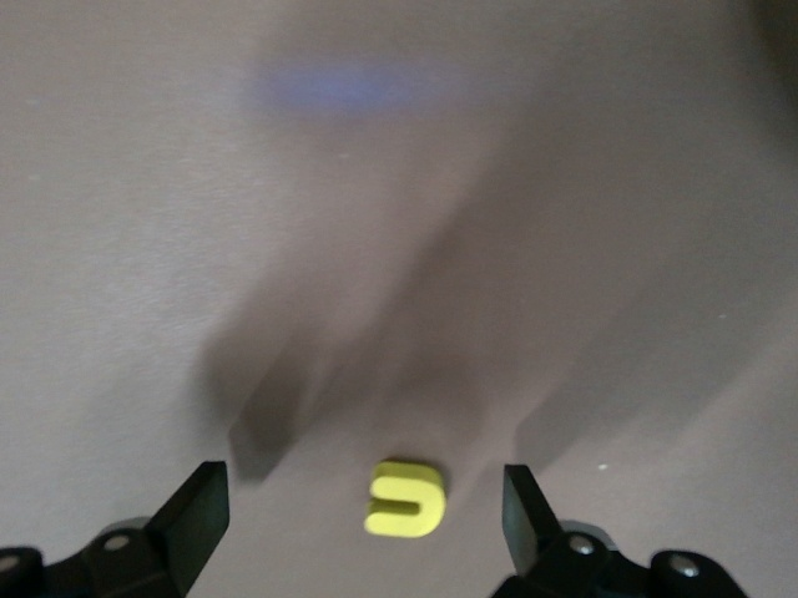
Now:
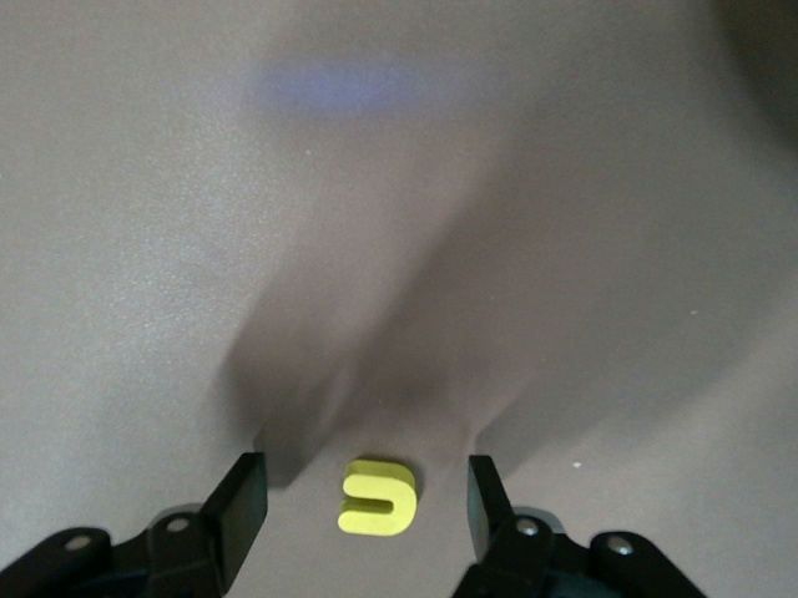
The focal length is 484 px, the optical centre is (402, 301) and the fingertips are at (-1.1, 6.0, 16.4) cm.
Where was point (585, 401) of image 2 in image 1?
[613, 404]
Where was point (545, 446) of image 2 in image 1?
[573, 449]
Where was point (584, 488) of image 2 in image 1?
[608, 490]
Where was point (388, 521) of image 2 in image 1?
[416, 522]
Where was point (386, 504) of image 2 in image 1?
[414, 506]
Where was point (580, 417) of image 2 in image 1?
[608, 420]
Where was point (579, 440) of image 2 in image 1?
[607, 443]
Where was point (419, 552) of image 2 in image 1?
[447, 553]
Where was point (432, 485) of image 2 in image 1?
[459, 486]
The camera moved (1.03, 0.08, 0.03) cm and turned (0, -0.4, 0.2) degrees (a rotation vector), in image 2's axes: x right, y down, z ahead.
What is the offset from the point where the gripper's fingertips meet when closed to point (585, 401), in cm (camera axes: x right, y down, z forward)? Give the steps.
Same point in image 1: (613, 404)
Lens distortion: small
Without the rotation = (613, 404) rotated by (0, 0.4, -0.2) degrees = (617, 404)
Disparity in x = 617 - 585 = 32 px
Pixels from centre = 617 - 402 = 215 px
Depth = (focal length * move right - pixels from centre * move ahead) / disparity = (484 * 1.03 - 215 * 0.03) / 32 = (498.52 - 6.45) / 32 = 492.07 / 32 = 15.4 cm
Right of the camera = (x - centre x) * depth / focal length = (585 - 402) * 15.4 / 484 = 5.8 cm
Down from the camera = (y - centre y) * depth / focal length = (401 - 301) * 15.4 / 484 = 3.2 cm
Offset = (right, down, depth) - fingertips = (5.8, 3.2, 15.4) - (-1.1, 6.0, 16.4) = (6.9, -2.8, -1.0) cm
Between the fingers? no
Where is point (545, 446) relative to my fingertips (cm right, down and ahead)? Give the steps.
Same point in image 1: (573, 449)
Lens distortion: small
Without the rotation = (573, 449) rotated by (0, 0.4, -0.2) degrees = (577, 449)
Disparity in x = 577 - 545 = 32 px
Pixels from centre = 577 - 402 = 175 px
Depth = (focal length * move right - pixels from centre * move ahead) / disparity = (484 * 1.03 - 175 * 0.03) / 32 = (498.52 - 5.25) / 32 = 493.27 / 32 = 15.4 cm
Right of the camera = (x - centre x) * depth / focal length = (545 - 402) * 15.4 / 484 = 4.6 cm
Down from the camera = (y - centre y) * depth / focal length = (446 - 301) * 15.4 / 484 = 4.6 cm
Offset = (right, down, depth) - fingertips = (4.6, 4.6, 15.4) - (-1.1, 6.0, 16.4) = (5.7, -1.4, -1.0) cm
Between the fingers? no
